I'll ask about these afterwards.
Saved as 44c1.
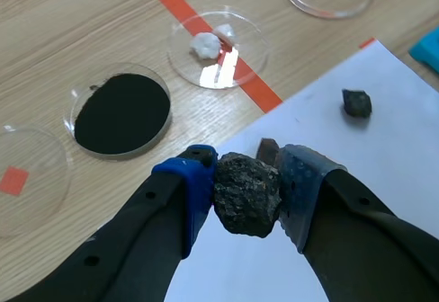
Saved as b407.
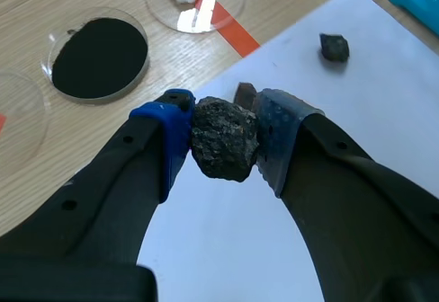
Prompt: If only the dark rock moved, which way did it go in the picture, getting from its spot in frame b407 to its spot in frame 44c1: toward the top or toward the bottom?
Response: Toward the bottom.

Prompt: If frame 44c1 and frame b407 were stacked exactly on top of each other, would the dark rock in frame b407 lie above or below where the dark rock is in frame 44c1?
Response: Above.

